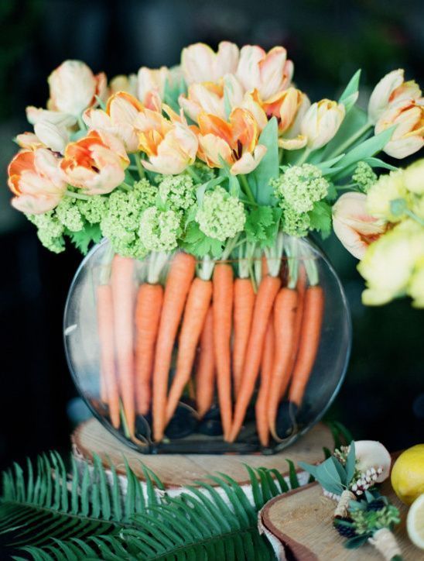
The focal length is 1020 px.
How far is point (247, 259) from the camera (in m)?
0.94
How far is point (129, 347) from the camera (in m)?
0.96
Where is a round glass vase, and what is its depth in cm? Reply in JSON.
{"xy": [208, 371], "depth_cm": 96.1}
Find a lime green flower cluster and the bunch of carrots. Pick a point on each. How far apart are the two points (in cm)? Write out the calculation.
Lime green flower cluster: at (128, 218), depth ≈ 89.4 cm
Bunch of carrots: at (207, 337), depth ≈ 95.5 cm
Offset across the image ≈ 12.7 cm
Depth offset = 95.5 - 89.4 = 6.1 cm
Straight-line distance = sqrt(offset across the image^2 + depth offset^2) = sqrt(12.7^2 + 6.1^2) = 14.1 cm
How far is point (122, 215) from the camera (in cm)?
89.5
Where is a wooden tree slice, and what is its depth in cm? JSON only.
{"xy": [193, 462], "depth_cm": 99.6}
